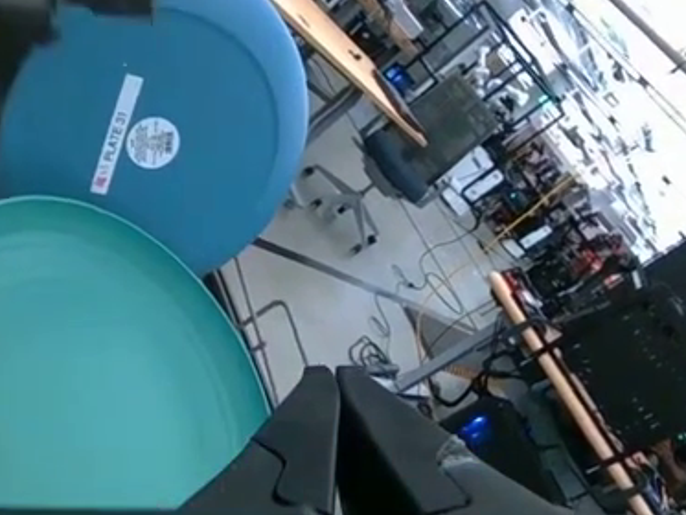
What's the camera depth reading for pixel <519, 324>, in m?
2.33 meters
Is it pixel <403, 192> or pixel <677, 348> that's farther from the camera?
pixel <403, 192>
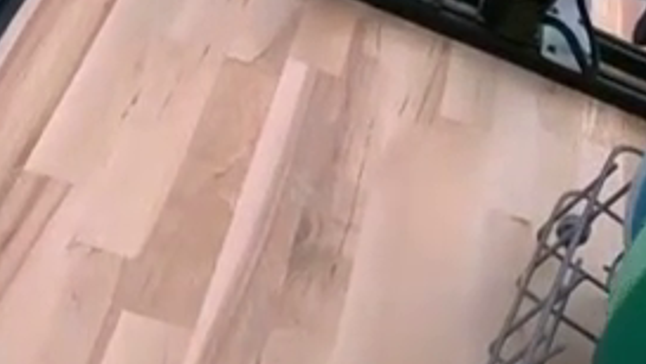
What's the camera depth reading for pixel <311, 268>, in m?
0.53 meters
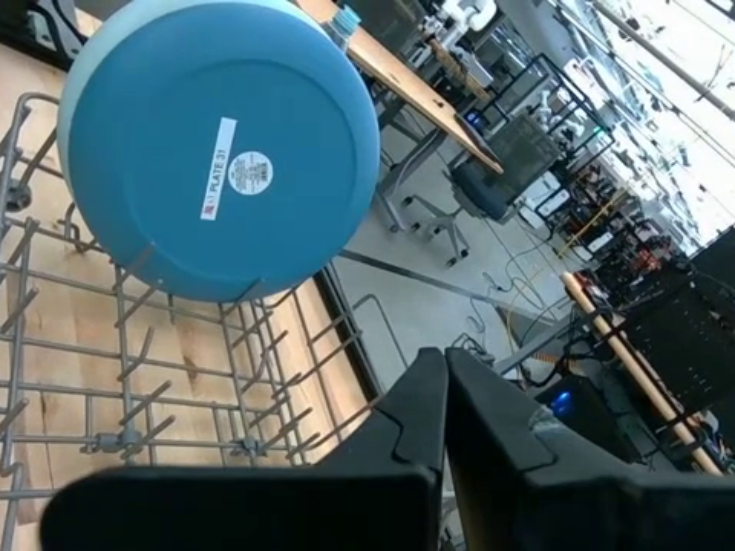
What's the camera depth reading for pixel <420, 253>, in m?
3.30 meters
